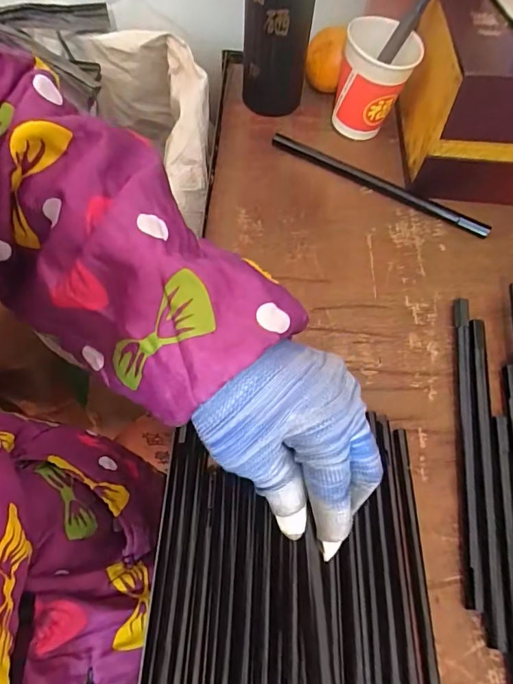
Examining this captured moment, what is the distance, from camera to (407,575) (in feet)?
0.91

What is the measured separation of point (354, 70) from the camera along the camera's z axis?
0.40 metres

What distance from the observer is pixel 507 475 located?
305mm

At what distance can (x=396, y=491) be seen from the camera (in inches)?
11.62

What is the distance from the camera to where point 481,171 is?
1.309ft

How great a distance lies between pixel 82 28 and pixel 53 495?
1.518ft

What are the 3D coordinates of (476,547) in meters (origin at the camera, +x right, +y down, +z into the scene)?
(0.147, 0.138, 0.286)

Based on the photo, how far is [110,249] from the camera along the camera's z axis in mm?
195

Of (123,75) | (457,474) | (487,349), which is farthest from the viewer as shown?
(123,75)

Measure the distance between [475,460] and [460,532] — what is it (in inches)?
2.08

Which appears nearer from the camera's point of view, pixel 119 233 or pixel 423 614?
pixel 119 233

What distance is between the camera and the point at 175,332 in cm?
18.9

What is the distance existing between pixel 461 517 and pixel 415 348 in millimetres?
129

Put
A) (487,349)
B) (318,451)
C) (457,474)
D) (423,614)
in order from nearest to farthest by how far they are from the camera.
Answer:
1. (318,451)
2. (423,614)
3. (457,474)
4. (487,349)

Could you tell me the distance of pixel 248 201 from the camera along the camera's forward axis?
40.9 cm

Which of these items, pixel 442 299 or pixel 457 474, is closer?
pixel 457 474

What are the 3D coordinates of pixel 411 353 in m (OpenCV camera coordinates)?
(0.127, 0.010, 0.350)

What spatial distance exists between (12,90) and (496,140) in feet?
1.17

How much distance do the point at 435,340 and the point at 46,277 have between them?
293 millimetres

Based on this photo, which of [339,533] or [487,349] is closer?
[339,533]

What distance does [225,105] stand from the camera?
0.48 metres

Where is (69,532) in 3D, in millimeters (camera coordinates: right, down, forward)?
(-136, 139, 312)

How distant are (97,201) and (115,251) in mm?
36
